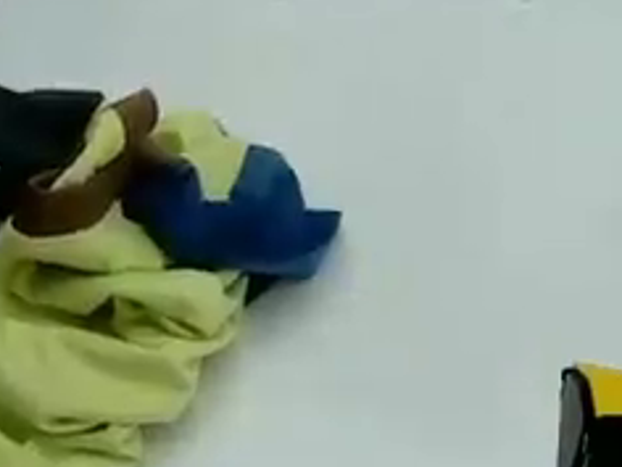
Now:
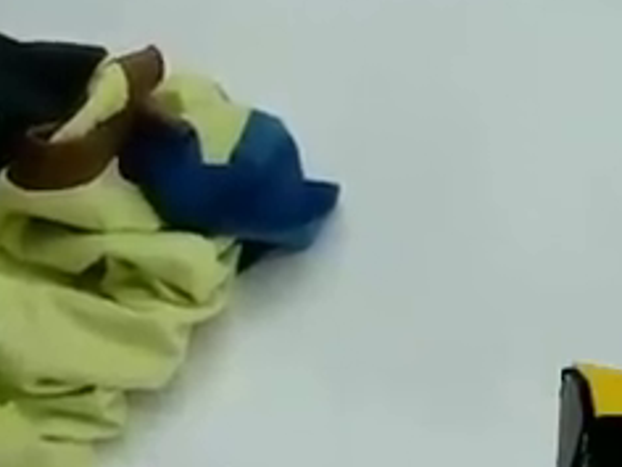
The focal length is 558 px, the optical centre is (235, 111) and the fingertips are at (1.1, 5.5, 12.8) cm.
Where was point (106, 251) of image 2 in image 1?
[113, 292]
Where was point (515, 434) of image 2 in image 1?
[523, 449]
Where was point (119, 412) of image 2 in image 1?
[135, 447]
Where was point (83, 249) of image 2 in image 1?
[90, 291]
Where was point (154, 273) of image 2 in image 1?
[161, 310]
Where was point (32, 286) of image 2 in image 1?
[43, 328]
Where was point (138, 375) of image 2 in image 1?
[151, 410]
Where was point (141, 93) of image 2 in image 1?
[137, 136]
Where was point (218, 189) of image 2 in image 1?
[220, 224]
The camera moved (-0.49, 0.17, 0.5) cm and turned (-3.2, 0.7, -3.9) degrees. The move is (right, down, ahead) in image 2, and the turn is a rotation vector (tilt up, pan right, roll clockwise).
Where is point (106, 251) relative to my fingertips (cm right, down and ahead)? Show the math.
In image 1: (113, 292)
Lens distortion: small
Corrected for the turn = (113, 292) rotated by (3.2, -0.7, 3.9) degrees = (97, 250)
Shift in x = 97 - 106 = -9 px, too small to triangulate
Estimated depth ~ 19.3 cm
Right of the camera ~ -4.6 cm
Down from the camera ~ 5.1 cm
From the fingertips = (right, down, depth) - fingertips = (-4.6, 5.1, 19.3) - (1.1, 5.5, 12.8) = (-5.7, -0.4, 6.5) cm
Would closing now pinch that exact spot? no
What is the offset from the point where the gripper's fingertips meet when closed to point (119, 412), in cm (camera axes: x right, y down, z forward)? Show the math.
In image 1: (135, 447)
Lens distortion: too large to triangulate
Estimated depth ~ 16.8 cm
Right of the camera ~ -3.9 cm
Down from the camera ~ 10.3 cm
From the fingertips = (right, down, depth) - fingertips = (-3.9, 10.3, 16.8) - (1.1, 5.5, 12.8) = (-5.0, 4.8, 4.0) cm
Would closing now pinch that exact spot? no
